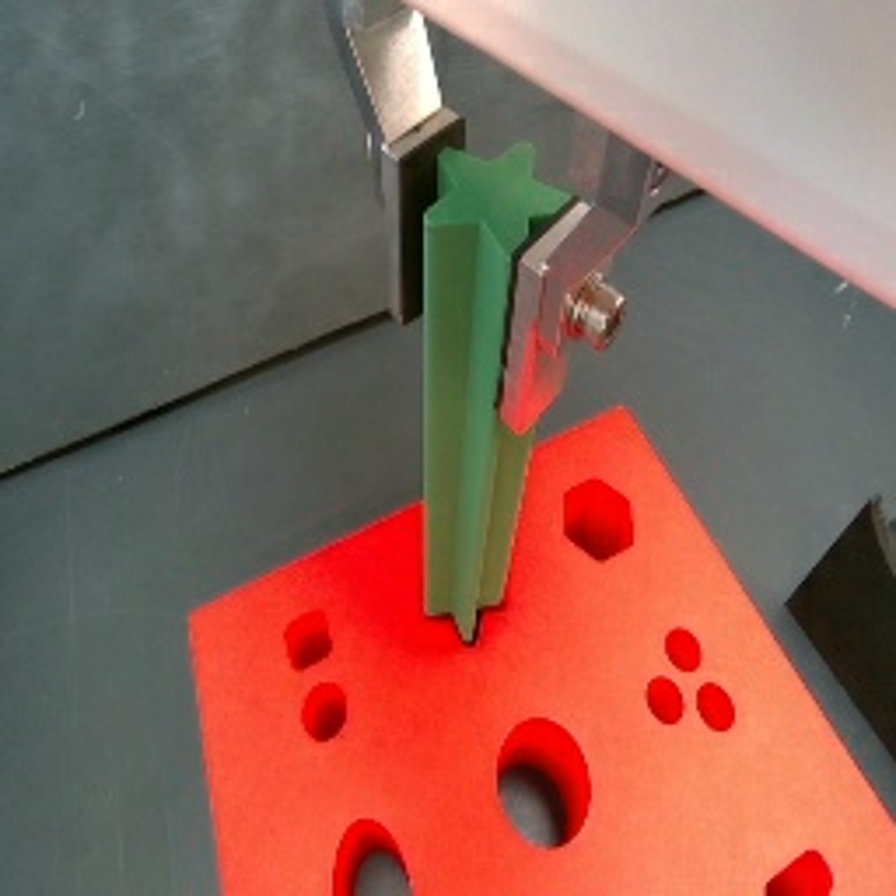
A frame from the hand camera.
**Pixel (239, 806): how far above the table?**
4.9 centimeters

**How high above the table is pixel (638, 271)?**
0.0 centimeters

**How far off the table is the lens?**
26.8 centimeters

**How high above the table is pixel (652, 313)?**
0.0 centimeters

